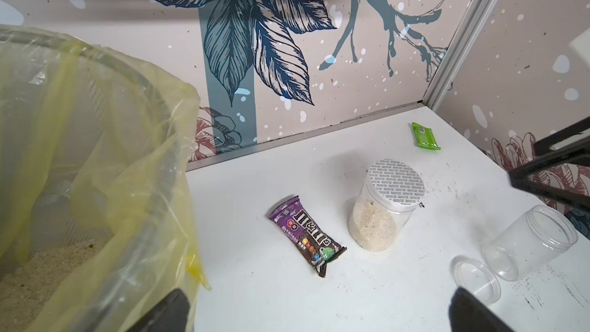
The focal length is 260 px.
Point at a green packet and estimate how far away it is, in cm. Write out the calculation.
Position in the image: (424, 133)
Edge pixels: (416, 123), (430, 149)
Apparent size = √((430 − 416)² + (149 − 123)²) = 30 px
True size ≈ 7.8 cm
Distance from the camera = focal length × true size ÷ apparent size = 260 × 7.8 ÷ 30 = 67.6 cm
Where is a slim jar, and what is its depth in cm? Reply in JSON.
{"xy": [541, 234], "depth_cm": 37.5}
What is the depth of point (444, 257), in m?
0.451
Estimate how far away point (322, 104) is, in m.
0.623
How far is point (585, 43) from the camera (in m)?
0.212
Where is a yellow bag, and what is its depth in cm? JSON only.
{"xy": [69, 135], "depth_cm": 21.2}
